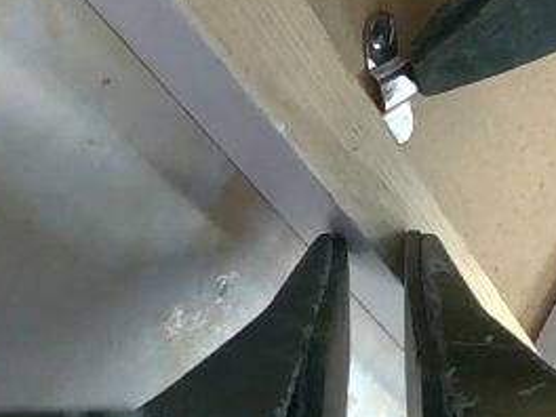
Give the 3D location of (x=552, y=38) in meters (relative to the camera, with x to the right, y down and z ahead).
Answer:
(0.048, -0.029, 0.152)

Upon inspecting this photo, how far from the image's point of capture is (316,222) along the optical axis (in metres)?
0.15

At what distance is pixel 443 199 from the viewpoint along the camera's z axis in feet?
0.57

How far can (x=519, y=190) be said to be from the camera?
0.19 metres

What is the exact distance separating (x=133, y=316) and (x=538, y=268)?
104 millimetres

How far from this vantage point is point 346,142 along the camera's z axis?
0.13 meters

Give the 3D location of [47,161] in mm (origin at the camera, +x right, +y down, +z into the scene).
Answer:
(-30, -6, 122)

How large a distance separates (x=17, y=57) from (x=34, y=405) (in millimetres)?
48

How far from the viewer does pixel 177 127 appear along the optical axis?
0.443ft

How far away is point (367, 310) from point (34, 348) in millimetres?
70

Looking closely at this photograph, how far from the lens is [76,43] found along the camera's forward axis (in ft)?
0.39

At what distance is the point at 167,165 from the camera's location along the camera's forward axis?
0.445 feet

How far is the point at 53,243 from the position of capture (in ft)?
0.41

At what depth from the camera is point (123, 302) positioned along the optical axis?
0.14 metres

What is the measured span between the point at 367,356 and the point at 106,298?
0.07 m

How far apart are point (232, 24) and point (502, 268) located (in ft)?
0.34

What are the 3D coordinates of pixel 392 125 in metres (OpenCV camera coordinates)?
(0.020, -0.014, 0.154)

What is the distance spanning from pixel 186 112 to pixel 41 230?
0.03 metres
